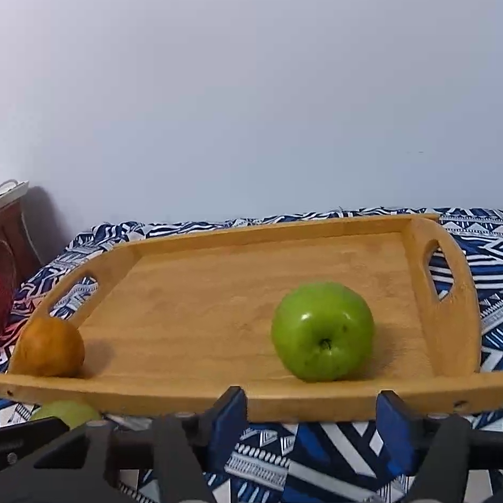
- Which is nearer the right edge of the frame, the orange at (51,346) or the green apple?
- the green apple
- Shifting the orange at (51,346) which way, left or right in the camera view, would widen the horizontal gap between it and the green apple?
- left
